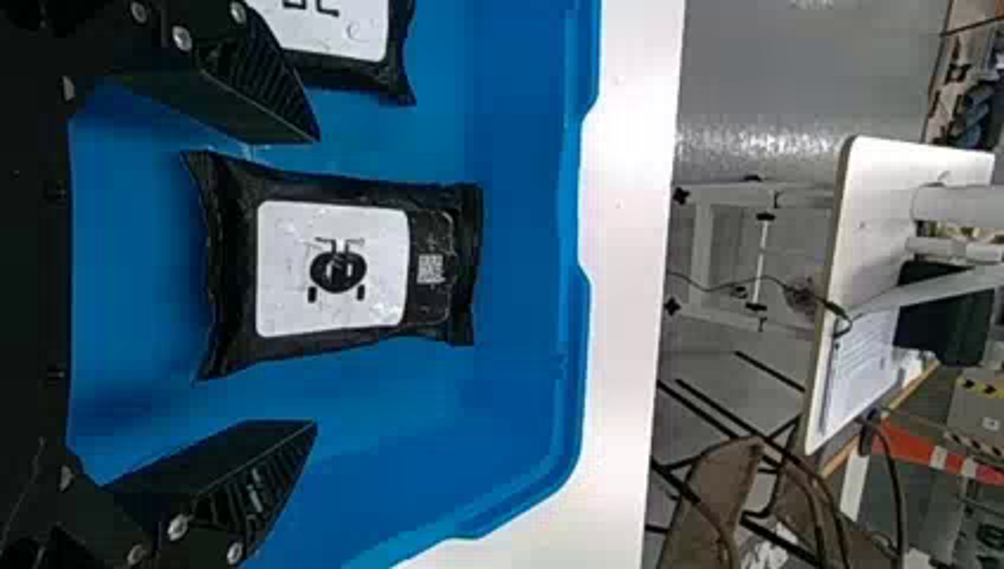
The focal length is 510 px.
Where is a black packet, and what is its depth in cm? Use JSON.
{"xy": [344, 261], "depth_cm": 21.9}
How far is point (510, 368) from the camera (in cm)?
29.7
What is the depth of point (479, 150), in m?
0.284
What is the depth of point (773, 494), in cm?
175.9
